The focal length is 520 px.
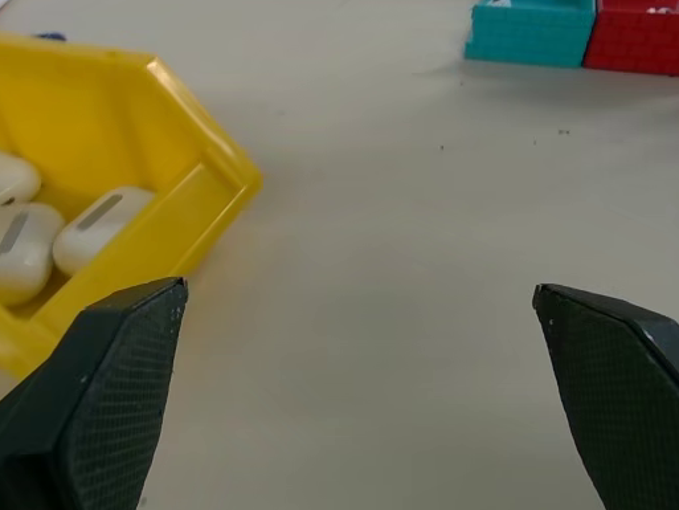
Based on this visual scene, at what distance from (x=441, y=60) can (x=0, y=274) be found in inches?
11.60

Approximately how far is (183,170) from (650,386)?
7.41 inches

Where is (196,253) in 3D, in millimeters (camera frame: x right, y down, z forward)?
(-53, -1, 190)

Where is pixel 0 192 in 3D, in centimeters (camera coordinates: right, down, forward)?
(-16.1, -3.0, 24.2)

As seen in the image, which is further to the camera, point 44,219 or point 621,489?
point 44,219

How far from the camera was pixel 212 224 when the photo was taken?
195 mm

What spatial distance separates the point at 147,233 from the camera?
0.601ft

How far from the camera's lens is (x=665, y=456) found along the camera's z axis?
65 mm

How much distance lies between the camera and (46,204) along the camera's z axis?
25.0 cm

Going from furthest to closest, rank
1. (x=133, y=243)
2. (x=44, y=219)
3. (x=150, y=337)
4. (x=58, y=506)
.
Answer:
(x=44, y=219), (x=133, y=243), (x=150, y=337), (x=58, y=506)

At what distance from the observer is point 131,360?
0.234 feet

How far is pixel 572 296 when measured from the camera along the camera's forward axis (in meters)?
0.089

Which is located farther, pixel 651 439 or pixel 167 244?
pixel 167 244

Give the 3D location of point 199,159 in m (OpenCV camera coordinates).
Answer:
(-0.055, -0.037, 0.204)

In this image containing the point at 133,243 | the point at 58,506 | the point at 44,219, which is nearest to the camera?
the point at 58,506

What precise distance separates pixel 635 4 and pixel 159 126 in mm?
384

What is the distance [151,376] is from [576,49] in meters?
0.345

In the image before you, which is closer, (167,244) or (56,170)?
(167,244)

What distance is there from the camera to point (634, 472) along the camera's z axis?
0.069 m

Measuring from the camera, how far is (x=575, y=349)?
0.274 ft

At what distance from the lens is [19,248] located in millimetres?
212

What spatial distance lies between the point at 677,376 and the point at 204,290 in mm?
178

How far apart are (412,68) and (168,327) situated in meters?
0.311
